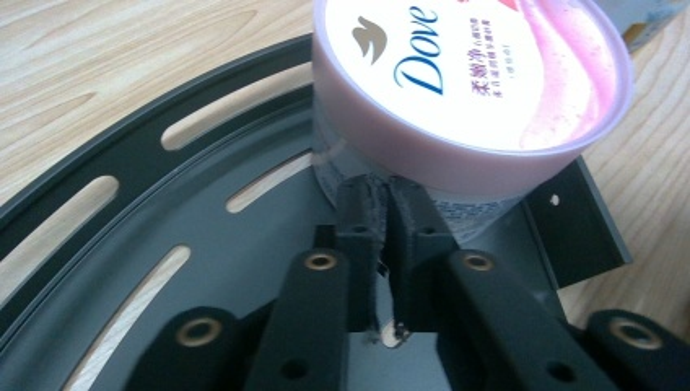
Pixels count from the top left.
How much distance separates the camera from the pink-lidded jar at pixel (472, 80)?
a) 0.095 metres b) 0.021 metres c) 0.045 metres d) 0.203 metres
a) 0.095 metres
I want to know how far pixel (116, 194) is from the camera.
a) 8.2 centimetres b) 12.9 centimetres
b) 12.9 centimetres
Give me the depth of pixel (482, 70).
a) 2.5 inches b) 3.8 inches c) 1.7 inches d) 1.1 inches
b) 3.8 inches
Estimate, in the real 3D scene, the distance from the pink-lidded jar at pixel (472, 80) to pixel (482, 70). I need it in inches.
0.2 inches
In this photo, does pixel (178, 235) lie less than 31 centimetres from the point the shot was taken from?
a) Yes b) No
a) Yes
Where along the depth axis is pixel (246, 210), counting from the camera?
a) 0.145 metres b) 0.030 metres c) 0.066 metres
a) 0.145 metres
